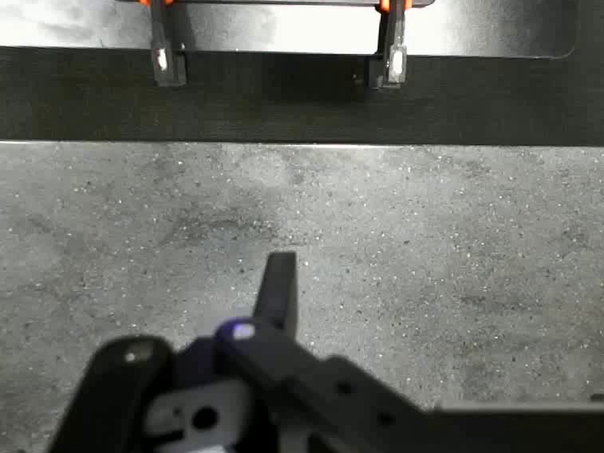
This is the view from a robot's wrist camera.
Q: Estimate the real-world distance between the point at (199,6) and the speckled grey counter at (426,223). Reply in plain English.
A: The distance is about 12.1in.
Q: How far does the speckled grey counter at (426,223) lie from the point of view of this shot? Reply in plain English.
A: It's 23.8in away.
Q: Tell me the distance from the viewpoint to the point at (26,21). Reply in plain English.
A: I'd say 21.4in.
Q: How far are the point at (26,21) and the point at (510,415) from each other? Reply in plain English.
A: I get 22.6in.
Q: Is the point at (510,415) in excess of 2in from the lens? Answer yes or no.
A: yes
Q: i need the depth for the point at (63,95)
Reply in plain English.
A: About 54.2in from the camera.
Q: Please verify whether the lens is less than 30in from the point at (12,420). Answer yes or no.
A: yes
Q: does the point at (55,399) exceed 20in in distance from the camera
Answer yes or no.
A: yes
